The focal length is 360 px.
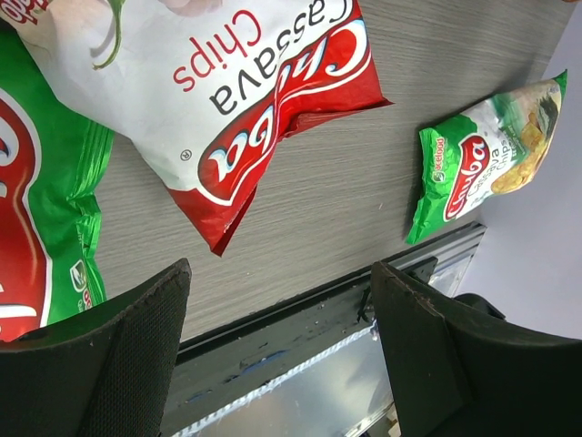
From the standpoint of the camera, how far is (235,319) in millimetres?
364

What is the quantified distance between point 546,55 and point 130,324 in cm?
69.0

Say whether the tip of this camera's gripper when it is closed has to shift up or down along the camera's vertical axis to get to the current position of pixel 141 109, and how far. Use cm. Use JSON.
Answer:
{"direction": "up", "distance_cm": 5.9}

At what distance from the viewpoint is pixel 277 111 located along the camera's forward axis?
8.06 inches

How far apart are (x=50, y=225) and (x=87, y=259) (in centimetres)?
4.3

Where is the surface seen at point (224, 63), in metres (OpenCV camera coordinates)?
(-0.027, -0.062, 0.140)

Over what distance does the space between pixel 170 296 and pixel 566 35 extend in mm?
706

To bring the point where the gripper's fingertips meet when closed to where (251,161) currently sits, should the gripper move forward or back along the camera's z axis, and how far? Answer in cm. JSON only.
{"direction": "forward", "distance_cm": 5.0}

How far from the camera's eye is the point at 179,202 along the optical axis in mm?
191

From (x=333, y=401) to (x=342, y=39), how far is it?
645 millimetres

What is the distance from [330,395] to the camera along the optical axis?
637 millimetres

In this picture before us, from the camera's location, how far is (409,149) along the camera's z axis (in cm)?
42.2

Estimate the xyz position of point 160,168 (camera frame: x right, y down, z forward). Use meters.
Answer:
(-0.059, -0.023, 0.159)

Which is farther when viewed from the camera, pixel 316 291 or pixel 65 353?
pixel 316 291

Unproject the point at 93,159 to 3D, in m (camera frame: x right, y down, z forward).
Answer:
(-0.098, -0.030, 0.175)

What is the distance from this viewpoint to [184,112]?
0.14 metres

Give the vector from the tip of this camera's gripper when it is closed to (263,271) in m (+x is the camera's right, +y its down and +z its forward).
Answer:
(-0.025, 0.033, 0.206)

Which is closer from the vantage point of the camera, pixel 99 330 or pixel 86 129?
pixel 99 330

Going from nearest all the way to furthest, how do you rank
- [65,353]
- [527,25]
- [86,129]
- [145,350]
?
1. [65,353]
2. [145,350]
3. [86,129]
4. [527,25]

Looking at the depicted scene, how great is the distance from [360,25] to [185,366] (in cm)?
32.6

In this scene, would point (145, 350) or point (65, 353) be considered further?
point (145, 350)

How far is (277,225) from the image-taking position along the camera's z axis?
0.34 m

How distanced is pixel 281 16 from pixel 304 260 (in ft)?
0.91

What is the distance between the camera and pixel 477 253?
793 mm

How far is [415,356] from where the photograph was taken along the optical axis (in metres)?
0.10

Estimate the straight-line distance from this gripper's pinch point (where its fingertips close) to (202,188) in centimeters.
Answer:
6.1

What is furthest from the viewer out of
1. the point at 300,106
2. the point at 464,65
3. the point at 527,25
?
the point at 527,25
